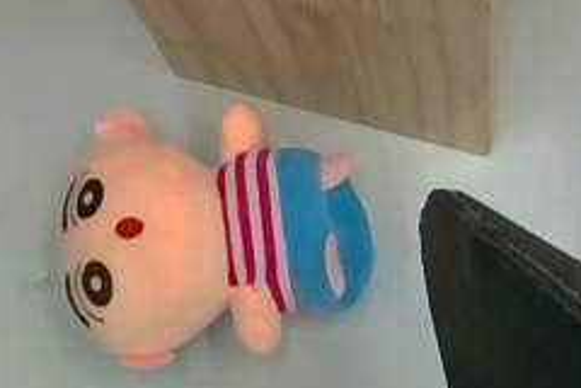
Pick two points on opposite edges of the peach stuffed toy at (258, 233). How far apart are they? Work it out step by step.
Actual span ~ 16.0 cm
Endpoints: (61, 241), (368, 229)
Span in pixels = sqrt((368 - 61)**2 + (241 - 229)**2) = 307 px
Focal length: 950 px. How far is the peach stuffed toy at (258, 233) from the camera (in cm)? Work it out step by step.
Distance from the camera = focal length * actual span / span in pixels = 950 * 16.0 / 307 = 49.5 cm
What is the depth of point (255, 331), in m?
0.476
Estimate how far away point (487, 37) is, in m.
0.418
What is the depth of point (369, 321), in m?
0.511
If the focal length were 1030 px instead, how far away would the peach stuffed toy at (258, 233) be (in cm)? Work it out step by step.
Distance from the camera = focal length * actual span / span in pixels = 1030 * 16.0 / 307 = 53.7 cm
